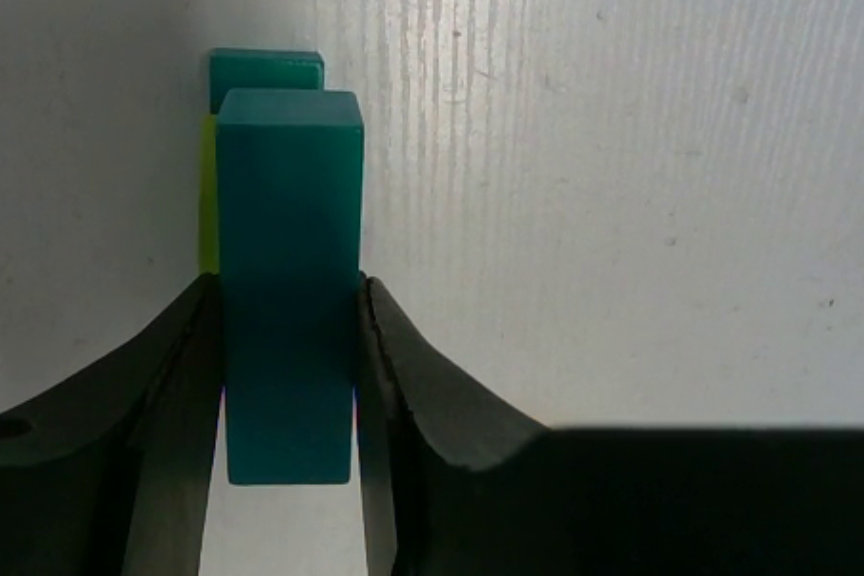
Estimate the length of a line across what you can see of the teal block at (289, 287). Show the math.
Actual size ≈ 2.4 cm
Edge pixels: (222, 287), (357, 287)
Size in the image = 357 − 222 = 135 px
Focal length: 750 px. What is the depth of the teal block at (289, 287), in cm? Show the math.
Distance from the camera = focal length × actual size / size in the image = 750 × 2.4 / 135 = 13.3 cm
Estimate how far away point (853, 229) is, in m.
0.20
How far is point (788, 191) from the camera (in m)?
0.20
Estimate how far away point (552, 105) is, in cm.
18.3
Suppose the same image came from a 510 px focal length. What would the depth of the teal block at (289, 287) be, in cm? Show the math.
Distance from the camera = focal length × actual size / size in the image = 510 × 2.4 / 135 = 9.1 cm
